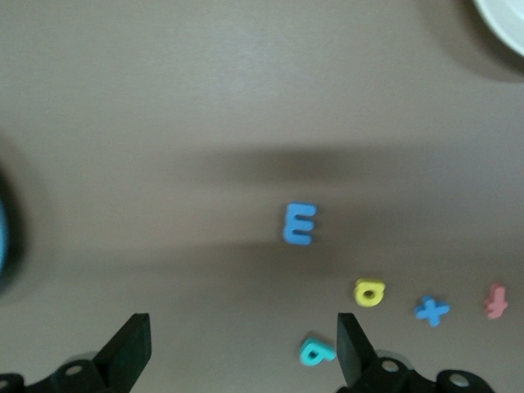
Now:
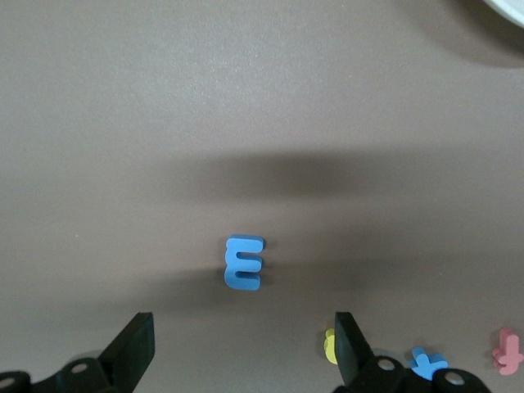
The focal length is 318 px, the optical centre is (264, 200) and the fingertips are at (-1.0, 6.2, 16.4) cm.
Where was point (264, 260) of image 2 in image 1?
[315, 222]
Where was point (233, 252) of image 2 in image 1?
[292, 215]
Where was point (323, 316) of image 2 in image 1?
[355, 269]
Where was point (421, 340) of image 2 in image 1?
[429, 290]
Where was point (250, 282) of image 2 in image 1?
[304, 238]
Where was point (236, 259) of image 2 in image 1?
[294, 220]
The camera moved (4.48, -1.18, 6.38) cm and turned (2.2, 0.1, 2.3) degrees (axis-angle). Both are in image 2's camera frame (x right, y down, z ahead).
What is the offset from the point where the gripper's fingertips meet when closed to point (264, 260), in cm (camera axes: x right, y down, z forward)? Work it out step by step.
In image 1: (315, 222)
Lens distortion: small
Without the rotation = (315, 222) rotated by (-2.2, -0.1, -2.3) degrees = (316, 232)
Disparity in x = 316 - 264 = 52 px
Pixels from centre = 316 - 264 = 52 px
Depth = (focal length * move right - pixels from centre * move ahead) / disparity = (318 * 4.48 - 52 * 6.38) / 52 = (1424.64 - 331.76) / 52 = 1092.88 / 52 = 21.0 cm
Right of the camera = (x - centre x) * depth / focal length = (264 - 264) * 21.0 / 318 = 0.0 cm
Down from the camera = (y - centre y) * depth / focal length = (260 - 200) * 21.0 / 318 = 4.0 cm
Offset = (right, down, depth) - fingertips = (0.0, 4.0, 21.0) - (-1.0, 6.2, 16.4) = (1.0, -2.2, 4.6) cm
Would closing now pinch that exact spot? no
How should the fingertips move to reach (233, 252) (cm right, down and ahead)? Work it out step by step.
In image 1: (292, 215)
Lens distortion: small
Without the rotation = (292, 215) rotated by (-2.2, -0.1, -2.3) degrees = (292, 226)
Disparity in x = 292 - 233 = 59 px
Pixels from centre = 292 - 264 = 28 px
Depth = (focal length * move right - pixels from centre * move ahead) / disparity = (318 * 4.48 - 28 * 6.38) / 59 = (1424.64 - 178.64) / 59 = 1246 / 59 = 21.1 cm
Right of the camera = (x - centre x) * depth / focal length = (233 - 264) * 21.1 / 318 = -2.1 cm
Down from the camera = (y - centre y) * depth / focal length = (252 - 200) * 21.1 / 318 = 3.5 cm
Offset = (right, down, depth) - fingertips = (-2.1, 3.5, 21.1) - (-1.0, 6.2, 16.4) = (-1.1, -2.7, 4.7) cm
Would closing now pinch that exact spot? no
